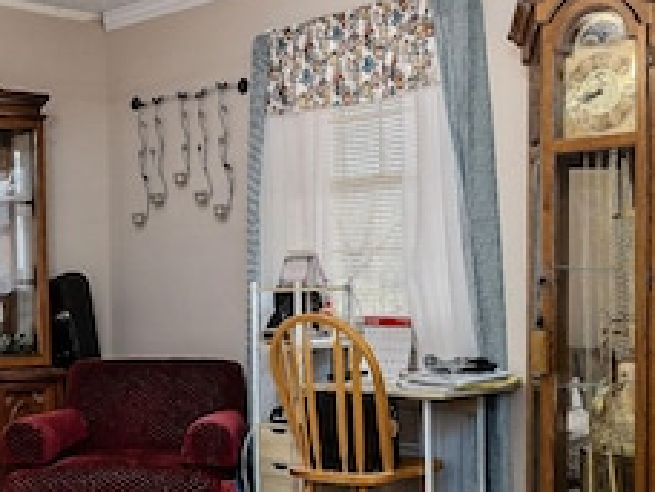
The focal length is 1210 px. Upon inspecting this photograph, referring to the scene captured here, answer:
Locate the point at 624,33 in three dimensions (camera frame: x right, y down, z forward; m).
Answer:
(0.87, -0.63, 3.71)

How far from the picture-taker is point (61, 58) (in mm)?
5827

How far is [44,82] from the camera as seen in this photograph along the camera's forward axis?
5.75 meters

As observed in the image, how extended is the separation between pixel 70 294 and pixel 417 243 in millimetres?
1923

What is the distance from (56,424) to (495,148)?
1984 millimetres

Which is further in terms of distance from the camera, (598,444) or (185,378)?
(185,378)

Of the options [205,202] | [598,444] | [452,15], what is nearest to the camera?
[598,444]

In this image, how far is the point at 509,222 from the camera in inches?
171

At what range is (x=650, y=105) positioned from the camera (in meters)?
3.63

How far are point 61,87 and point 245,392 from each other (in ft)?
6.03

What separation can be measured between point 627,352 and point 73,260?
304cm

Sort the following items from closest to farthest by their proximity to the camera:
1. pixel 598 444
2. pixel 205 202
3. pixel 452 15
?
pixel 598 444 < pixel 452 15 < pixel 205 202

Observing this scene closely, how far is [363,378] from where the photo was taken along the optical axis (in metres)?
4.50

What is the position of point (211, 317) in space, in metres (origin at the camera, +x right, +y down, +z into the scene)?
(-0.53, 0.33, 5.45)

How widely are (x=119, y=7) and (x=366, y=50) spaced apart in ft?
5.23

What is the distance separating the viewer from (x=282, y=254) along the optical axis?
200 inches

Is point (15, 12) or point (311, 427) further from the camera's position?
point (15, 12)

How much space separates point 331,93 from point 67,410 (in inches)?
65.8

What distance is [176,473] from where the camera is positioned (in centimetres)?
439

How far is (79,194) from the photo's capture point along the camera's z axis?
5891mm

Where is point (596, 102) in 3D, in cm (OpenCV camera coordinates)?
(81, -44, 381)

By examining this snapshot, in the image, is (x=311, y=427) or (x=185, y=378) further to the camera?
(x=185, y=378)

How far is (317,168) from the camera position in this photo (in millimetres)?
4948
